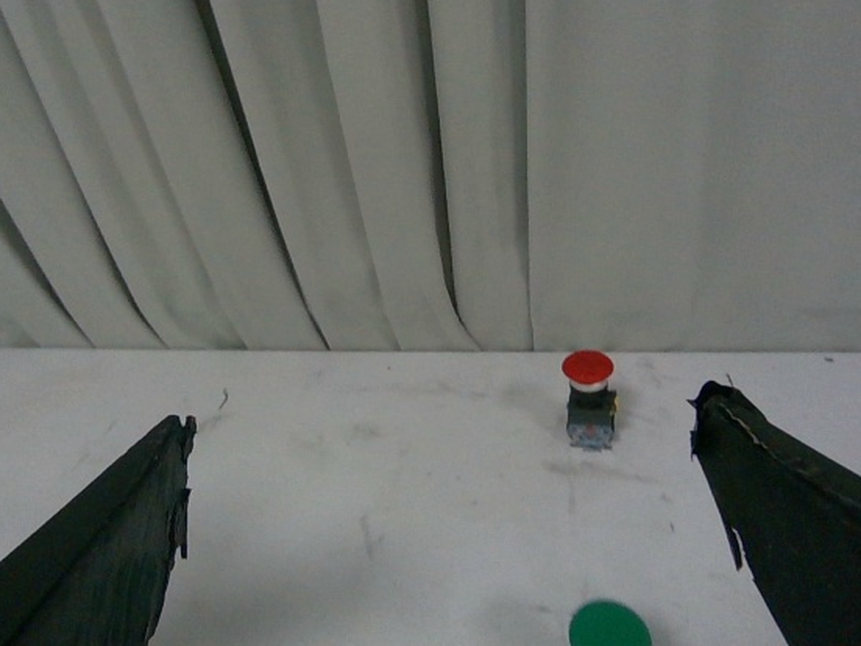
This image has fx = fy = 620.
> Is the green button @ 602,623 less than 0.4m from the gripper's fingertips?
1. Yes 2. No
1
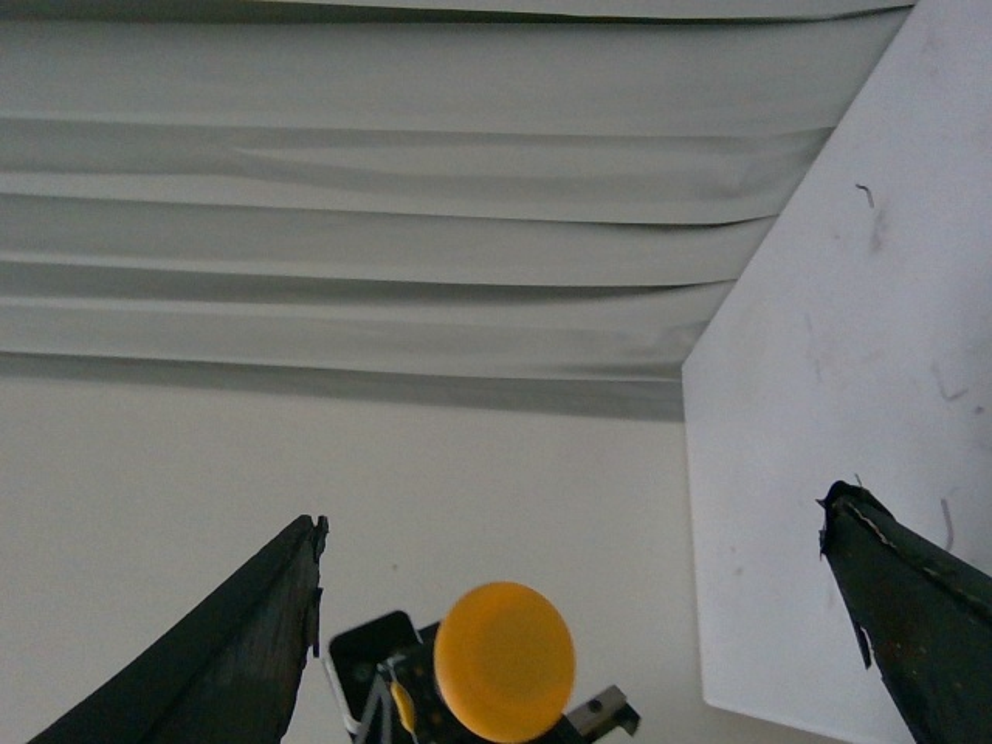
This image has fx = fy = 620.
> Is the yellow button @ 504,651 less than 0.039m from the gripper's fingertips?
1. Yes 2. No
2
